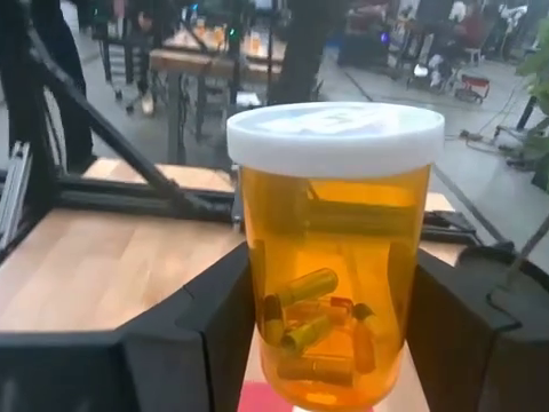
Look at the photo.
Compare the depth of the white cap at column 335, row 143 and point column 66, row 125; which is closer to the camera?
the white cap at column 335, row 143
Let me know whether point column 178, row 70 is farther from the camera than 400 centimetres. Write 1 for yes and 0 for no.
0
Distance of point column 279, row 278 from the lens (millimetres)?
83 millimetres
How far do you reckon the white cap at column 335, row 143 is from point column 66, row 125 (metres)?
0.610 metres
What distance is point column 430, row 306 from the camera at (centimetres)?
7.9 centimetres
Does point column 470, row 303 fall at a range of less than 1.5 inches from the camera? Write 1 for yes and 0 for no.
0
